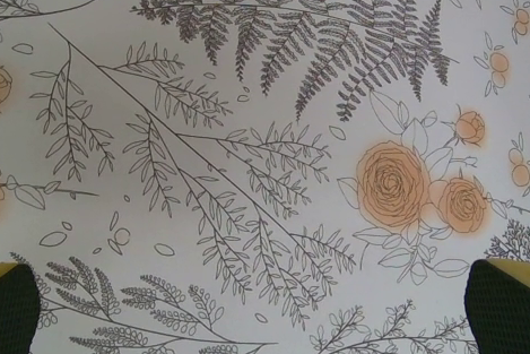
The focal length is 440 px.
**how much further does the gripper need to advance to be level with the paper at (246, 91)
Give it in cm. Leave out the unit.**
10.6

